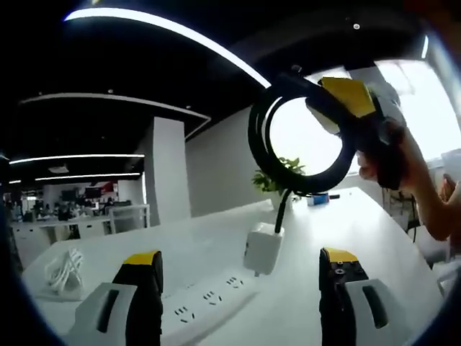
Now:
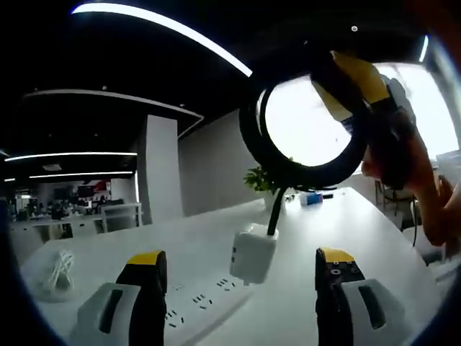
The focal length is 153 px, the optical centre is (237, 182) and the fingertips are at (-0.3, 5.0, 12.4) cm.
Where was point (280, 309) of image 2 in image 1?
[287, 306]
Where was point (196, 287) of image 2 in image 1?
[206, 284]
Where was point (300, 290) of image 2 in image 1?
[306, 289]
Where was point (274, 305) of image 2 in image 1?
[280, 302]
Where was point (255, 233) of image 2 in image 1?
[264, 231]
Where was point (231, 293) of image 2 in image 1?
[240, 290]
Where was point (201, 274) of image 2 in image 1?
[210, 273]
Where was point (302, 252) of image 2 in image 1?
[309, 251]
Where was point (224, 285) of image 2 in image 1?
[233, 283]
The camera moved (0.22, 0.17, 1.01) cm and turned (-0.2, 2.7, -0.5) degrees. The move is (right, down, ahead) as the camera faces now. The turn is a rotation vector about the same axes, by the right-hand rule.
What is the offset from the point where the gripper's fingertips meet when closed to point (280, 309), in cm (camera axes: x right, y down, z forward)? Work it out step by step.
Same point in image 1: (287, 306)
Lens distortion: too large to triangulate
Depth by eye ~ 13.5 cm
Right of the camera ~ 5.3 cm
Down from the camera ~ 15.8 cm
Offset = (right, down, depth) - fingertips = (5.3, 15.8, 13.5) - (-0.3, 5.0, 12.4) = (5.6, 10.8, 1.1) cm
Between the fingers? no
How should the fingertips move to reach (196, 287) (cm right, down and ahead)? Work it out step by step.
Same point in image 1: (206, 284)
Lens distortion: too large to triangulate
Depth by eye ~ 16.5 cm
Right of the camera ~ -5.6 cm
Down from the camera ~ 14.1 cm
Offset = (right, down, depth) - fingertips = (-5.6, 14.1, 16.5) - (-0.3, 5.0, 12.4) = (-5.3, 9.1, 4.1) cm
Between the fingers? no
